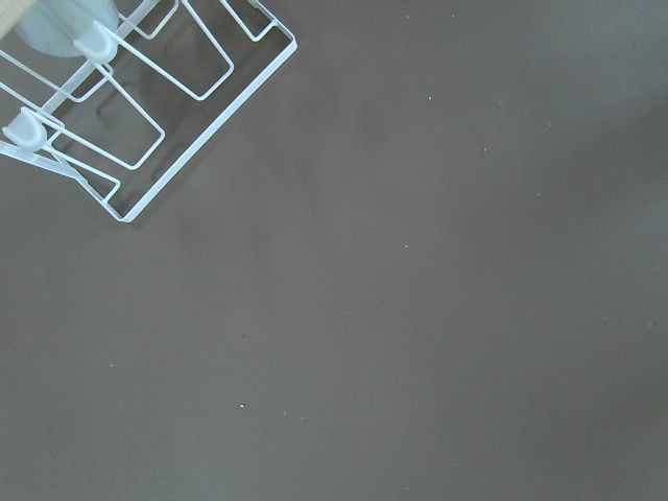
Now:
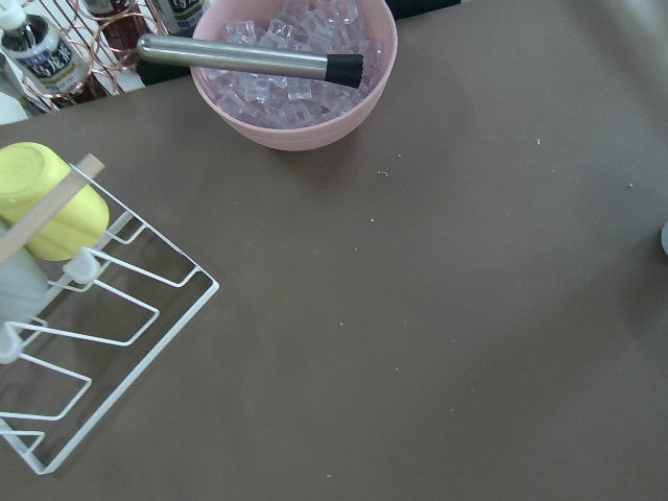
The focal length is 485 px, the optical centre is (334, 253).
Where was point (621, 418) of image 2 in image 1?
out of view
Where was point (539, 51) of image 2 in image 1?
out of view
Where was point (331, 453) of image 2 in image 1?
[408, 224]
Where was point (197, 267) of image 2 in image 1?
[275, 21]
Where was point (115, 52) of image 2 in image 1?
out of view
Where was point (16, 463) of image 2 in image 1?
[93, 209]
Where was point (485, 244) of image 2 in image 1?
[601, 20]
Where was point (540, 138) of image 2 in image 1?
out of view
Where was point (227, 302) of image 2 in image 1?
[305, 64]
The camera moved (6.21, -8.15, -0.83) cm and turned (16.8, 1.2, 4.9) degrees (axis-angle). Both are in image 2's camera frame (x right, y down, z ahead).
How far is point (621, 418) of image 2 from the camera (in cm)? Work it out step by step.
Match in image 1: out of view, so can't triangulate
Estimated depth ≈ 41.7 cm
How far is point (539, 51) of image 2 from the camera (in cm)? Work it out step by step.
Match in image 1: out of view, so can't triangulate
Estimated depth ≈ 54.0 cm
